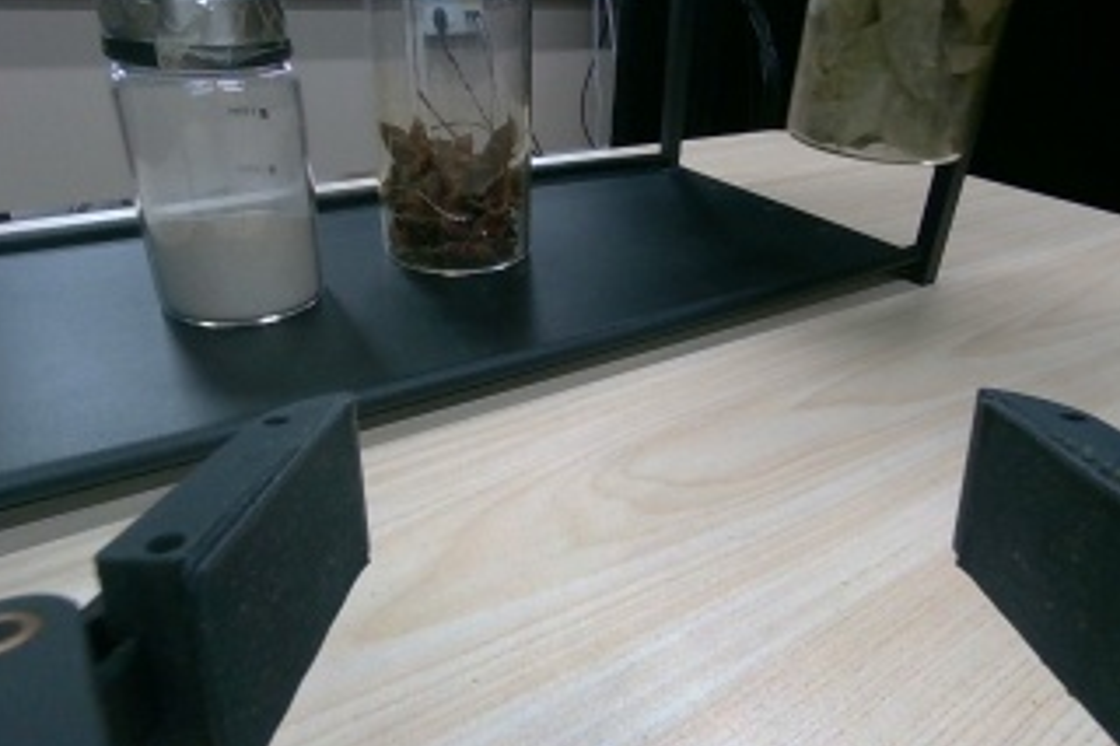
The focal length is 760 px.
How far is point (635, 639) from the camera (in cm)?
16.5
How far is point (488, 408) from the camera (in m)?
0.244
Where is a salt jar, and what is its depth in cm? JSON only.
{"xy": [197, 47], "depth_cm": 22.2}
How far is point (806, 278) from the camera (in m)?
0.321
